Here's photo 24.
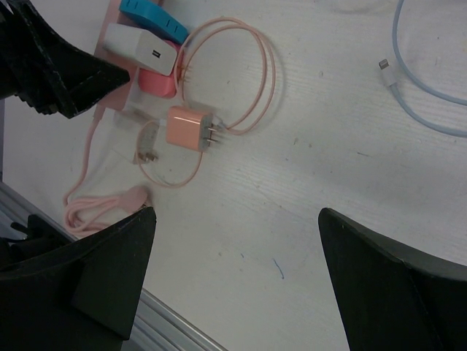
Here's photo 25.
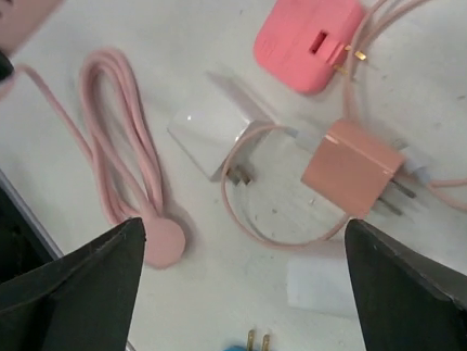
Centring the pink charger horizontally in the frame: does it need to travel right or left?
left
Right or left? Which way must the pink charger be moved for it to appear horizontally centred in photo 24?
right
